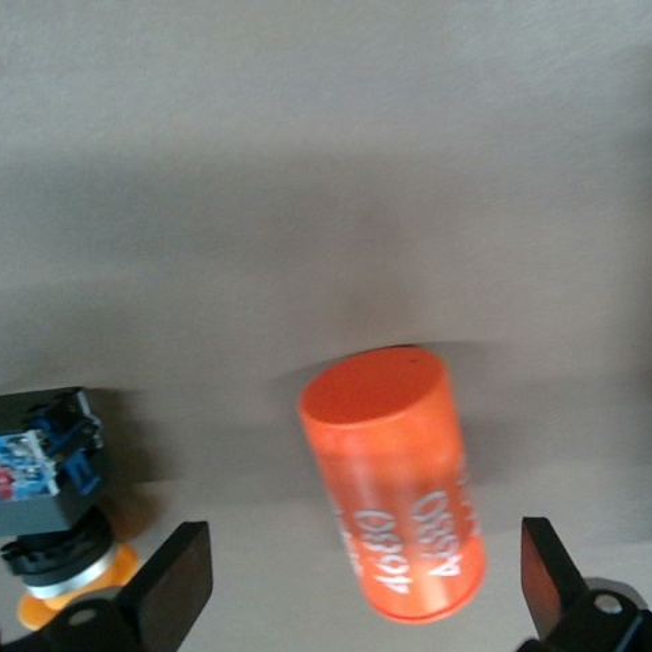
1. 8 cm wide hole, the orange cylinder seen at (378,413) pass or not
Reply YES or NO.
YES
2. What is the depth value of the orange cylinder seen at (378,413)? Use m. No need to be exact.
around 0.14 m
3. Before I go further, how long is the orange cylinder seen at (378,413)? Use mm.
around 89 mm
